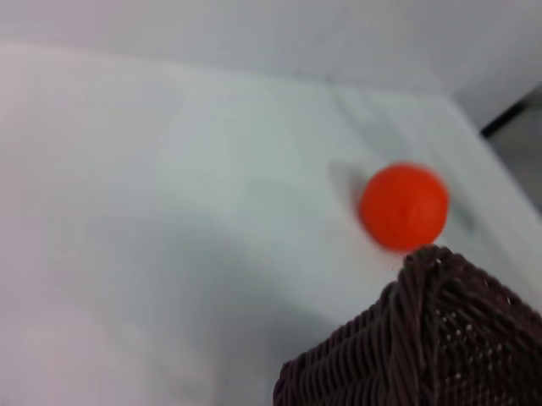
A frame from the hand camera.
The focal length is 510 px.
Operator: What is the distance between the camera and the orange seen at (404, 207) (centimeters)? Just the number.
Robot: 45
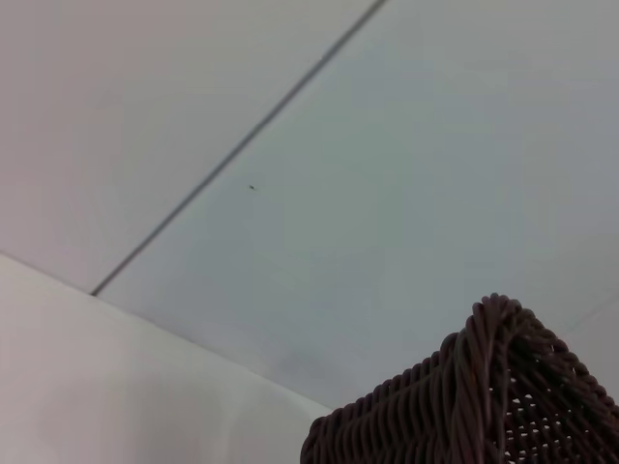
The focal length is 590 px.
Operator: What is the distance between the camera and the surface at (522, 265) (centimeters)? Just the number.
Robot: 49
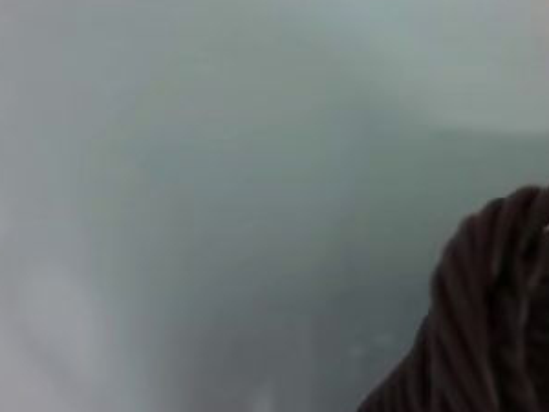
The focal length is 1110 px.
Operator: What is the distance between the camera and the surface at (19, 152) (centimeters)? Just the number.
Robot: 27
